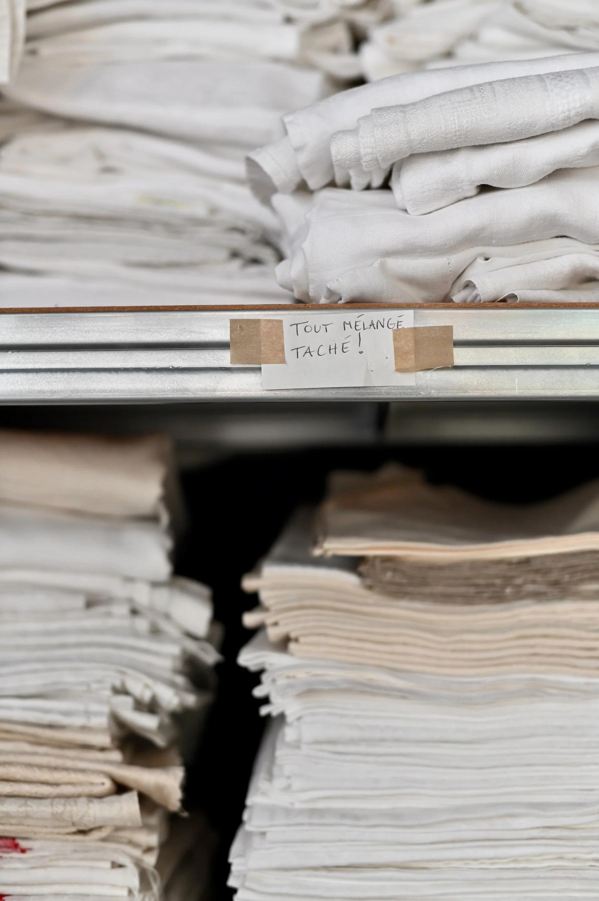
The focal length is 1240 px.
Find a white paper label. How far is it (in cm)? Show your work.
Position in the image: (339, 351)
Edge pixels: (262, 366), (412, 326)
Size in the image = sqrt((412 - 262)^2 + (366 - 326)^2) = 155 px
True size ≈ 9.4 cm
Distance from the camera = focal length * true size / size in the image = 1240 * 9.4 / 155 = 75.2 cm
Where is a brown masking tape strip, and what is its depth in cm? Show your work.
Position in the image: (422, 348)
Edge pixels: (394, 353), (452, 342)
Size in the image = sqrt((452 - 394)^2 + (353 - 342)^2) = 59 px
True size ≈ 3.5 cm
Distance from the camera = focal length * true size / size in the image = 1240 * 3.5 / 59 = 73.6 cm
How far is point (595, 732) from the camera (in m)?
0.859
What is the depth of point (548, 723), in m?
0.863
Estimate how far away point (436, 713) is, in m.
0.868
